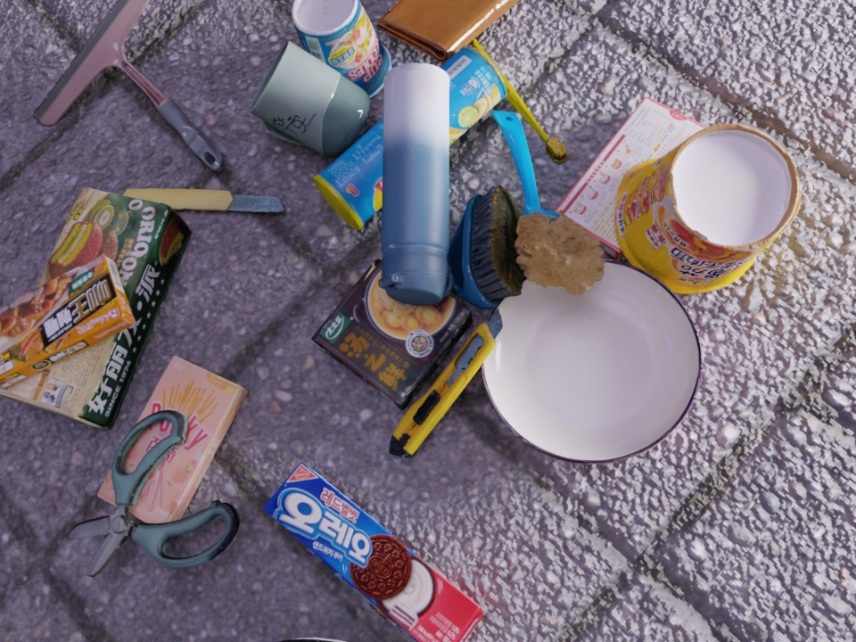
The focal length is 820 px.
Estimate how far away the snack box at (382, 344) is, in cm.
79.4
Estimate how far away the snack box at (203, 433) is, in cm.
81.0
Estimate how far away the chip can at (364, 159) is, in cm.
84.4
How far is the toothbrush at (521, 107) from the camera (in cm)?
86.5
